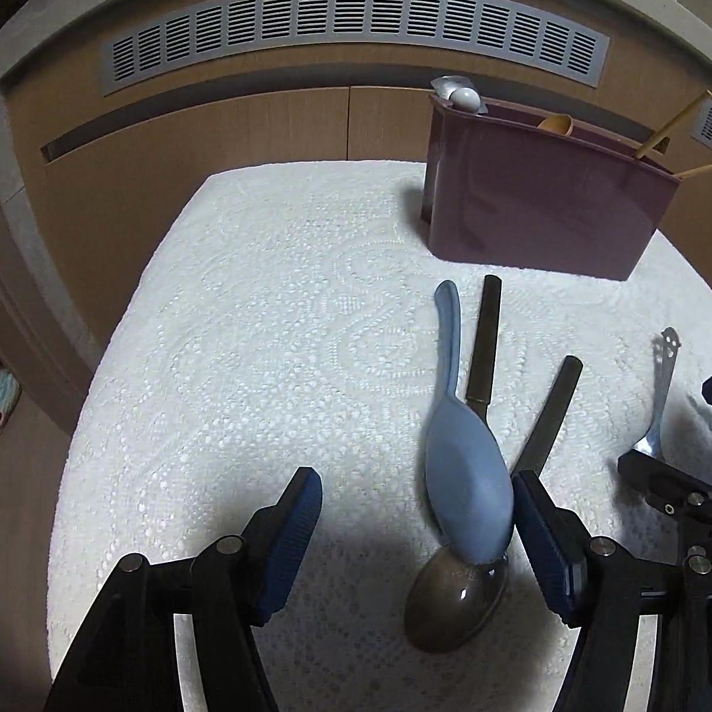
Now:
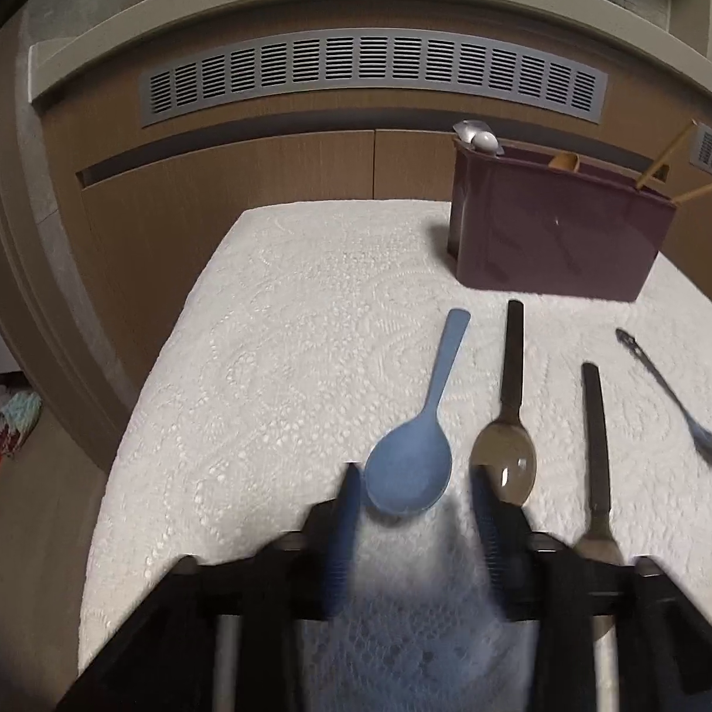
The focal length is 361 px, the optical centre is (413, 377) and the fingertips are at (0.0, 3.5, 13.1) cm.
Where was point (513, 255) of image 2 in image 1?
[492, 223]
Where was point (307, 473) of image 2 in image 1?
[249, 481]
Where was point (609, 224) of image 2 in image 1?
[603, 194]
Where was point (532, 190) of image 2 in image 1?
[516, 152]
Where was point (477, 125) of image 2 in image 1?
[458, 81]
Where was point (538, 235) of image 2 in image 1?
[521, 202]
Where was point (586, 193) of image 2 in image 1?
[579, 159]
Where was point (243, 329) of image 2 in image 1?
[192, 311]
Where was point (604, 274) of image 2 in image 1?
[594, 249]
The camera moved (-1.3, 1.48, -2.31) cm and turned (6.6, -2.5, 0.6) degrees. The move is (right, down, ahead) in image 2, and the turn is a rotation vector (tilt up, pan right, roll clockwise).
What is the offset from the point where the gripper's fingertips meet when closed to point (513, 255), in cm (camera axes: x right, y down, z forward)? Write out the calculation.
Same point in image 1: (492, 223)
Lens distortion: too large to triangulate
Depth by eye ~ 24.0 cm
Right of the camera ~ 7.1 cm
Down from the camera ~ -8.7 cm
From the fingertips = (right, down, depth) - fingertips = (7.1, -8.7, 24.0) - (0.0, 3.5, 13.1) = (7.1, -12.2, 10.9) cm
Between the fingers? no
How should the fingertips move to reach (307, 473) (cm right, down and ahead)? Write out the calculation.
Same point in image 1: (249, 481)
Lens distortion: too large to triangulate
Depth by eye ~ 15.0 cm
Right of the camera ~ -4.7 cm
Down from the camera ~ 4.3 cm
From the fingertips = (right, down, depth) - fingertips = (-4.7, 4.3, 15.0) - (0.0, 3.5, 13.1) = (-4.7, 0.8, 1.9) cm
Between the fingers? no
